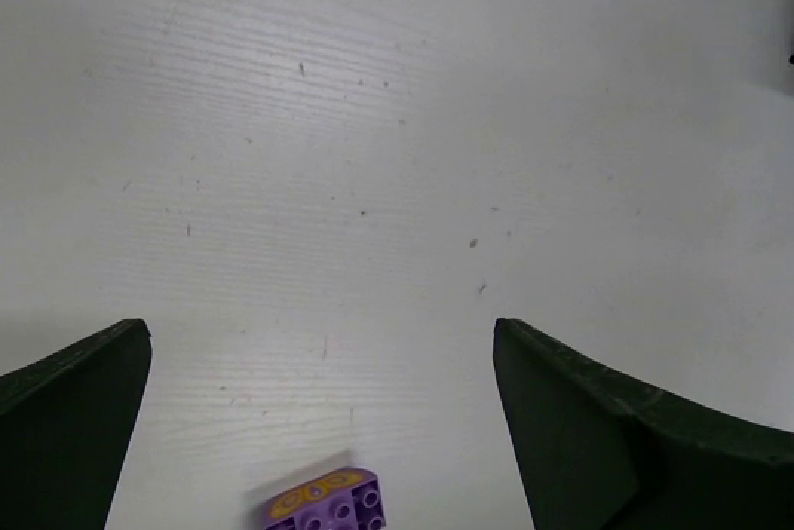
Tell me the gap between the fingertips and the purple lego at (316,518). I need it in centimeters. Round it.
Approximately 17 cm.

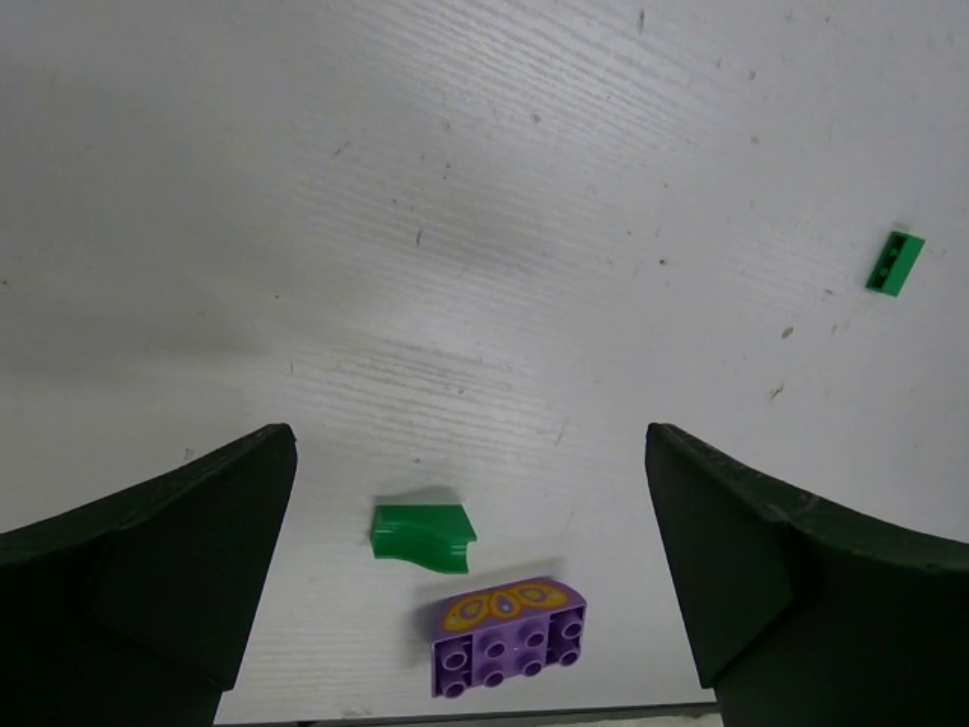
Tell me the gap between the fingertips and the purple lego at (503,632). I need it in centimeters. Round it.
Approximately 11 cm.

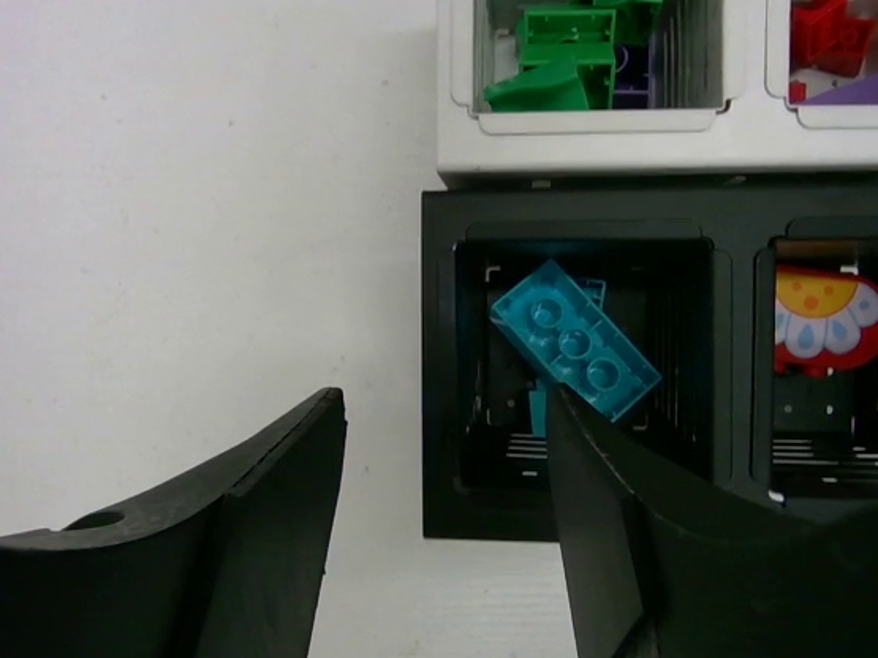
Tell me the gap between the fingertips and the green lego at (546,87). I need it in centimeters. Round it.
Approximately 10 cm.

